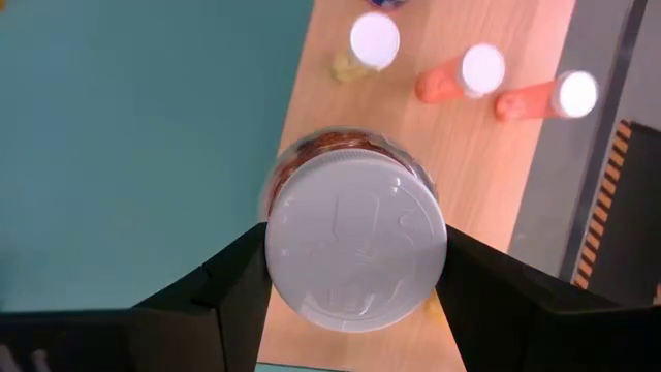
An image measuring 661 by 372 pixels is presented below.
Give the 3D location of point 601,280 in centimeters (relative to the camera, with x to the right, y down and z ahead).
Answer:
(125.1, 44.5, 152.3)

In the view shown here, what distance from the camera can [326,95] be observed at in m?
0.228

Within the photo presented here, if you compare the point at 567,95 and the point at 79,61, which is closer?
the point at 567,95

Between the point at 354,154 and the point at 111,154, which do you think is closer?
the point at 354,154

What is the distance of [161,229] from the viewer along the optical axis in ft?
1.165

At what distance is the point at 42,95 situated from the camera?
1.054ft

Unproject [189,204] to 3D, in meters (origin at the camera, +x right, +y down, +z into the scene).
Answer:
(-0.149, 0.022, 0.358)

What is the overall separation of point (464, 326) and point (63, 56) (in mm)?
407

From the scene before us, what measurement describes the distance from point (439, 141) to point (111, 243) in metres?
0.337

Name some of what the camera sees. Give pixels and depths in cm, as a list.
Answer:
- shelf board [476, 155]: 25.5 cm

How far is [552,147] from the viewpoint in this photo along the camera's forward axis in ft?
4.629

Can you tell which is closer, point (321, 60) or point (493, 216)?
point (321, 60)

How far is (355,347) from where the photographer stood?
255 millimetres

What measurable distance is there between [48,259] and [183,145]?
0.581ft

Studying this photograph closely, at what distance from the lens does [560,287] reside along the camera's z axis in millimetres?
66

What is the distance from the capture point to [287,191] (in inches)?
3.38

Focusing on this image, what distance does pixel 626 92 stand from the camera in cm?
146.1

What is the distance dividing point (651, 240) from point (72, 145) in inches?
85.28
